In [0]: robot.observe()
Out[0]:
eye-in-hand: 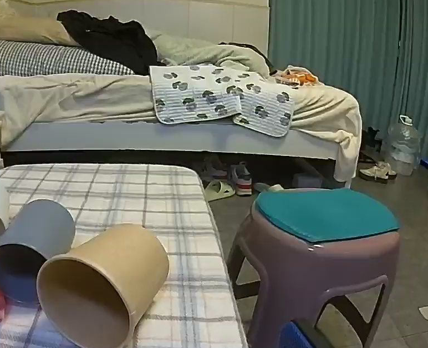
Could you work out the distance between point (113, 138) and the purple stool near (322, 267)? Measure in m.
1.19
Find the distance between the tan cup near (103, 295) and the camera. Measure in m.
0.29
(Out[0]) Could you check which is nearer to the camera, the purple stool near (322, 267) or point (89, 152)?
purple stool near (322, 267)
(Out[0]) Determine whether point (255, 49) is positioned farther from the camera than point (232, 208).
Yes
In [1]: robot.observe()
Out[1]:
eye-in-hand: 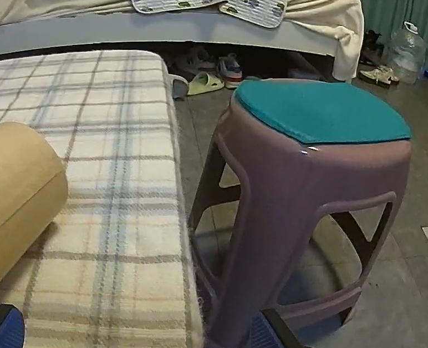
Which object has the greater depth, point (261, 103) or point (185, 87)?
point (185, 87)
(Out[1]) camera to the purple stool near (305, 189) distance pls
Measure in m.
0.44
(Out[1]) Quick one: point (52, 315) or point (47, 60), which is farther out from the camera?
point (47, 60)
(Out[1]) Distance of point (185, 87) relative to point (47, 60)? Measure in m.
1.00
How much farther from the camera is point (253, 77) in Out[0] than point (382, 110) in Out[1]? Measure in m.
1.10
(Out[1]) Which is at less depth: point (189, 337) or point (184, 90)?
point (189, 337)
